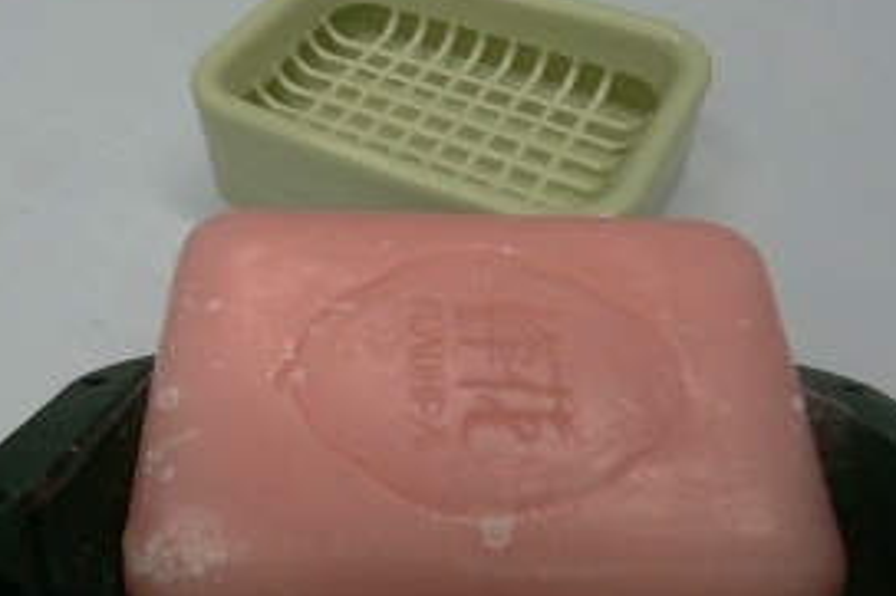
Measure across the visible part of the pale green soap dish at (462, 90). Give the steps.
Physical size ≈ 12.5 cm
Edges: (192, 87), (699, 101)
Size in pixels = √((699 - 192)² + (101 - 87)²) = 507 px
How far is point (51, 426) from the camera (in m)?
0.075
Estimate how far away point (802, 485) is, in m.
0.073
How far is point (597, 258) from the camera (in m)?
0.086
